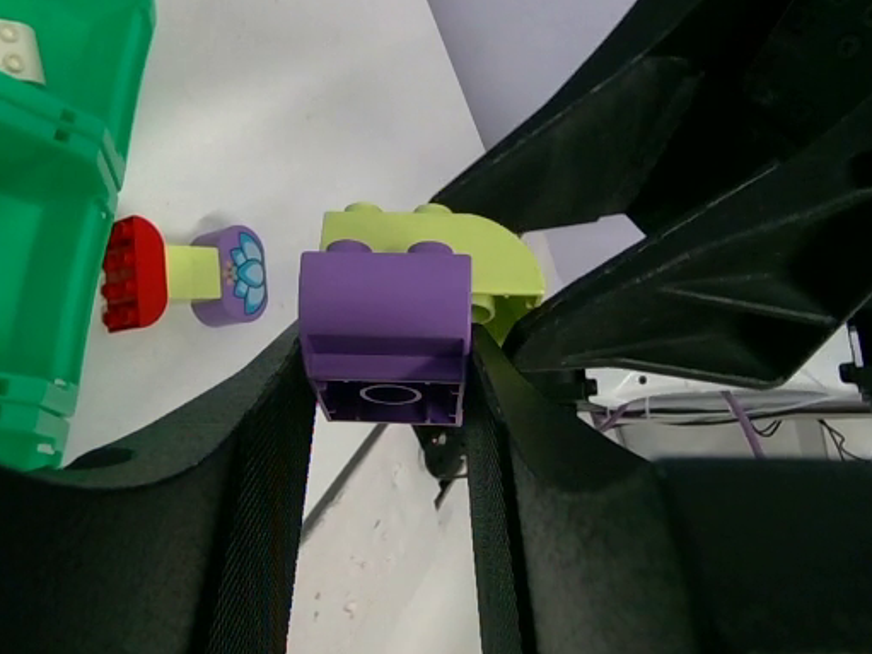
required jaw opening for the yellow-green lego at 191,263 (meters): 0.033
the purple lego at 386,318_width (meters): 0.030
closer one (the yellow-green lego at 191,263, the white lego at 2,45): white lego
